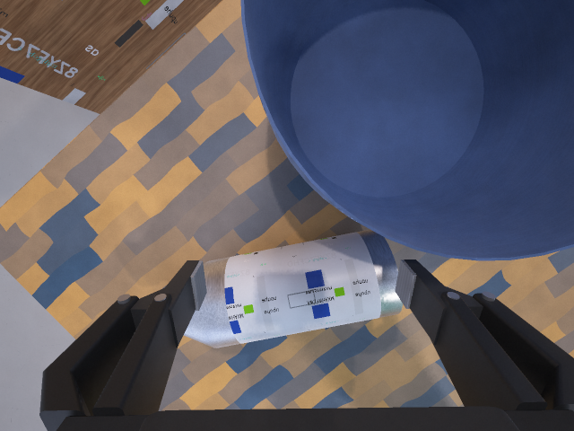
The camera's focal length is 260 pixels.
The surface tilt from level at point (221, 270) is 63°.
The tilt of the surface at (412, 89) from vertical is 90°.
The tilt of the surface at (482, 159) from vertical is 17°.
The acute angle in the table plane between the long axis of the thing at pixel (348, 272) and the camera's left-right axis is 11°.
